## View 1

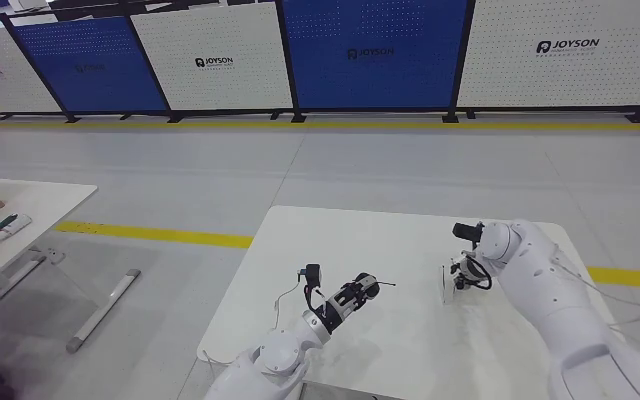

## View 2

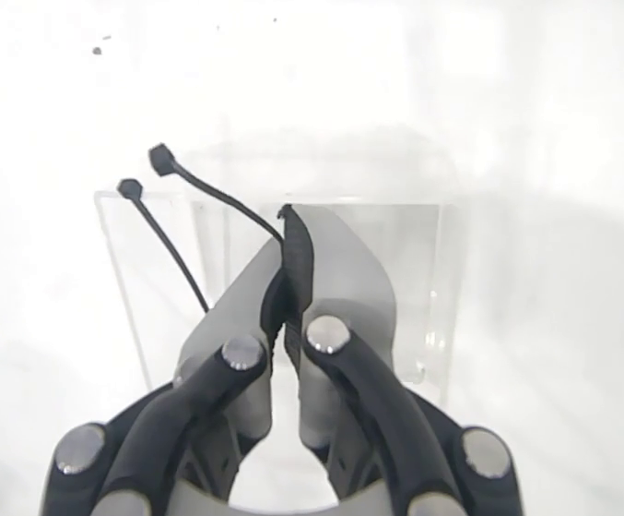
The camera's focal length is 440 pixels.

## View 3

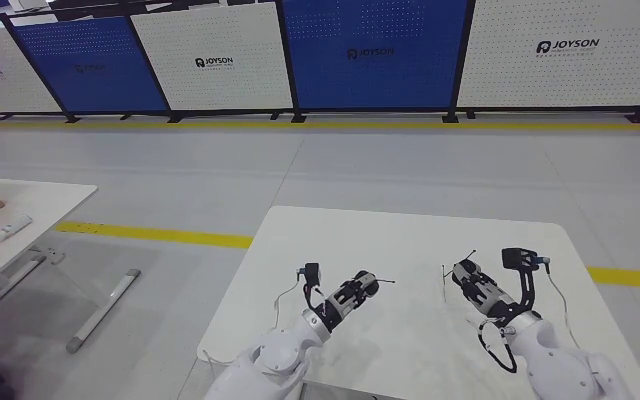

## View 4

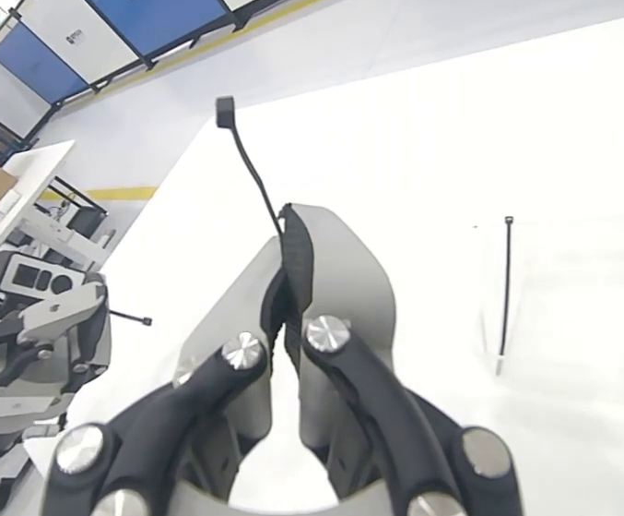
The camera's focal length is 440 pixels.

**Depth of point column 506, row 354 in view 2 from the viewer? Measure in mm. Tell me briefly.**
147mm from the camera.

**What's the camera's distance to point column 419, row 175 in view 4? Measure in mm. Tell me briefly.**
Close to 387mm.

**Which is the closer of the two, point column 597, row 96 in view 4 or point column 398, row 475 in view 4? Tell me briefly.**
Point column 398, row 475 in view 4 is closest.

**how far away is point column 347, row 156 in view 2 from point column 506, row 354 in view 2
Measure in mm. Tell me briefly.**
approx 87mm

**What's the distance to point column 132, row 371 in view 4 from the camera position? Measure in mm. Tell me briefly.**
Looks like 463mm.

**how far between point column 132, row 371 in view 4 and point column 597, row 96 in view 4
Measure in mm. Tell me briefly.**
The distance is about 510mm.

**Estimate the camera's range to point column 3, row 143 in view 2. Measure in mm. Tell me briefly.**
It's about 150mm away.

